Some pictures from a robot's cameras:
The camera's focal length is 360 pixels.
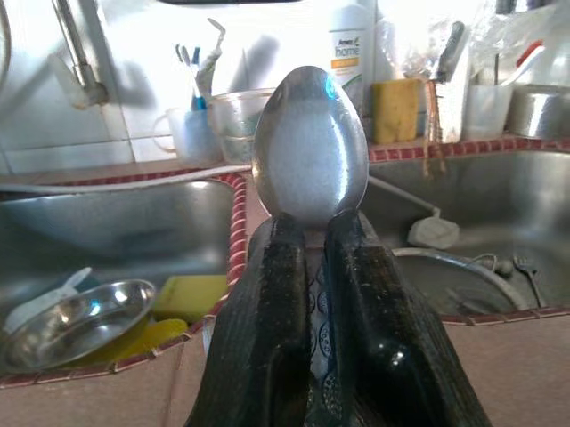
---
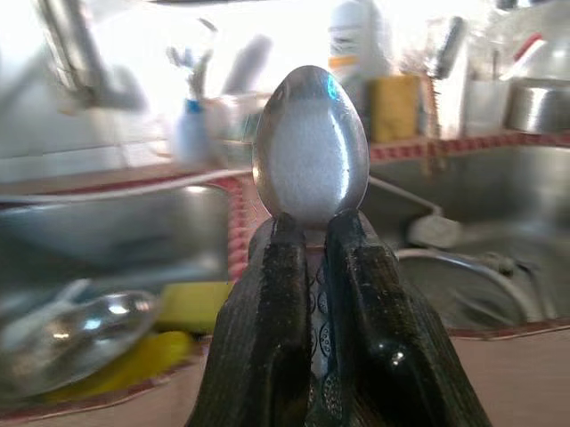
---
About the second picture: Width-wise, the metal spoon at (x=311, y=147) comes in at 4 centimeters.
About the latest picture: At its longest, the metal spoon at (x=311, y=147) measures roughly 5 centimeters.
